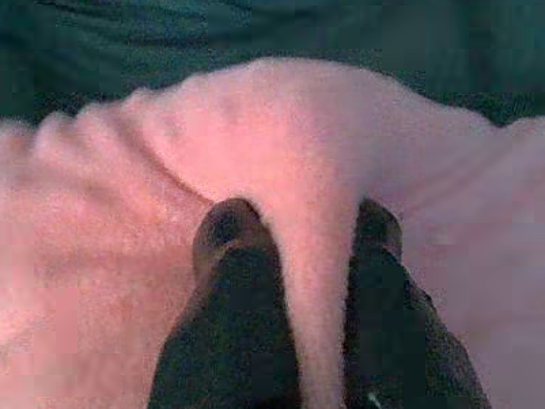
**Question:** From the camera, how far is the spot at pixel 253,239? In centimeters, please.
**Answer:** Along the camera's viewing axis, the spot at pixel 253,239 is 7.5cm out.

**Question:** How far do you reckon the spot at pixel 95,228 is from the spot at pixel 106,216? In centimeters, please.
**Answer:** Taking depth into account, the spot at pixel 95,228 and the spot at pixel 106,216 are 0.3cm apart.

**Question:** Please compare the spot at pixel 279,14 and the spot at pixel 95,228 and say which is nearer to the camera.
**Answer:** From the camera's viewpoint, the closer of the spot at pixel 279,14 and the spot at pixel 95,228 is the spot at pixel 95,228.

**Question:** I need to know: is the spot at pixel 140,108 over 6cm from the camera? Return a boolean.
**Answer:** true

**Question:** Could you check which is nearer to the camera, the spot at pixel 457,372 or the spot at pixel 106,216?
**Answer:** Between the spot at pixel 106,216 and the spot at pixel 457,372, the nearer to the camera turns out to be the spot at pixel 457,372.

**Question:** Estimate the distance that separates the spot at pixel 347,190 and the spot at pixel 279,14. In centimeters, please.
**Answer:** distance from the spot at pixel 347,190 to the spot at pixel 279,14 is roughly 48.4cm

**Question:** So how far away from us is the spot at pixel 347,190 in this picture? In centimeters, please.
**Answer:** The camera depth at the spot at pixel 347,190 is 8.0cm.

